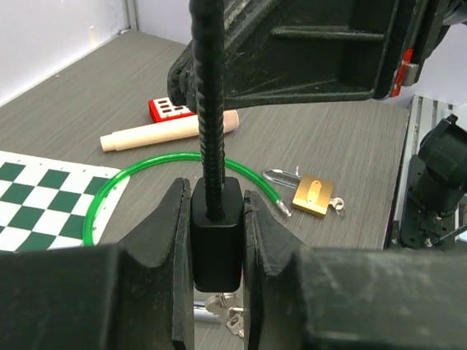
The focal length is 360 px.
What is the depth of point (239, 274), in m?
0.121
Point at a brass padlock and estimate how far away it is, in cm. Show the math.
Pixel: (314, 193)
Edge pixels: (295, 189), (330, 201)
Apparent size = sqrt((330 - 295)^2 + (201 - 189)^2) = 37 px
True size: about 5.4 cm
Depth = focal length * true size / apparent size = 360 * 5.4 / 37 = 52.5 cm
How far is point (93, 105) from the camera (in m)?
0.685
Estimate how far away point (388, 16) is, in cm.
12.7
